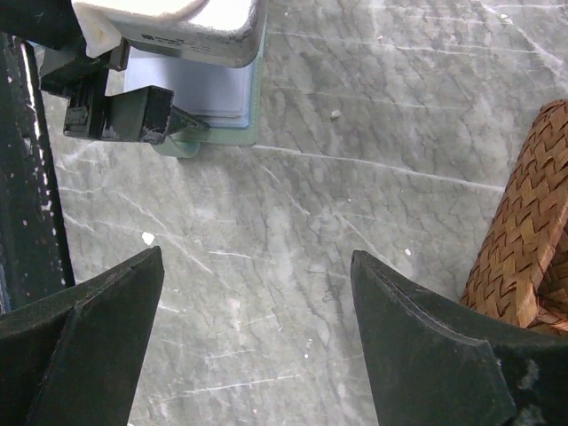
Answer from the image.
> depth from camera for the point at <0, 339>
About 0.06 metres.
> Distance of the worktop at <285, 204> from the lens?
About 0.26 metres.
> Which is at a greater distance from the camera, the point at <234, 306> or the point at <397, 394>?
The point at <234, 306>.
